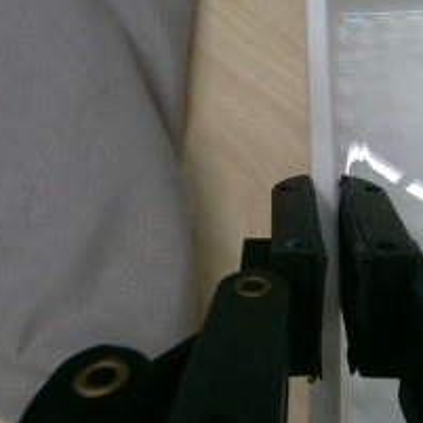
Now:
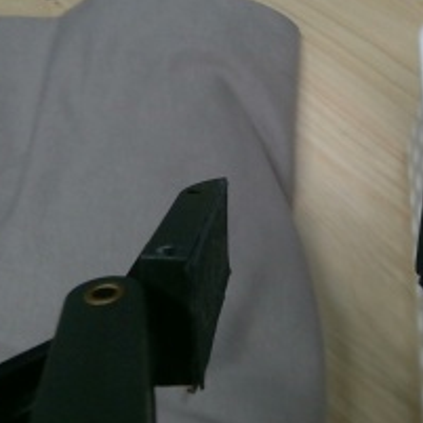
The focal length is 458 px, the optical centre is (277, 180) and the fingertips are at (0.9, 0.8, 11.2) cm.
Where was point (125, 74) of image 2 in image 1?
out of view
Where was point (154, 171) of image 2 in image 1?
out of view
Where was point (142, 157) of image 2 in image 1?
out of view
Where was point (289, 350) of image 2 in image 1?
[147, 290]
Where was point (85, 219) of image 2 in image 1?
out of view
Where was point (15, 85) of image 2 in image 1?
out of view
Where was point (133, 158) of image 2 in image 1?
out of view
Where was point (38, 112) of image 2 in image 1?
out of view
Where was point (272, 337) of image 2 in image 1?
[131, 279]
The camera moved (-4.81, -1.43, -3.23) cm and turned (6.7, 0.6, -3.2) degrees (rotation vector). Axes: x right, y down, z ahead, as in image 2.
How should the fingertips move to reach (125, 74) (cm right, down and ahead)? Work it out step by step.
Same point in image 1: out of view, so can't triangulate
Estimated depth ≈ 22.6 cm
Right of the camera = (x - centre x) · depth / focal length = (125 - 277) · 22.6 / 458 = -7.5 cm
Down from the camera = (y - centre y) · depth / focal length = (74 - 180) · 22.6 / 458 = -5.2 cm
Offset = (right, down, depth) - fingertips = (-7.5, -5.2, 22.6) - (0.9, 0.8, 11.2) = (-8.4, -6.0, 11.4) cm
Between the fingers? no
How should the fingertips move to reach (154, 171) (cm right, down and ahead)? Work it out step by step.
Same point in image 1: out of view, so can't triangulate
Estimated depth ≈ 19.5 cm
Right of the camera = (x - centre x) · depth / focal length = (154 - 277) · 19.5 / 458 = -5.2 cm
Down from the camera = (y - centre y) · depth / focal length = (171 - 180) · 19.5 / 458 = -0.4 cm
Offset = (right, down, depth) - fingertips = (-5.2, -0.4, 19.5) - (0.9, 0.8, 11.2) = (-6.1, -1.2, 8.3) cm
Between the fingers? no
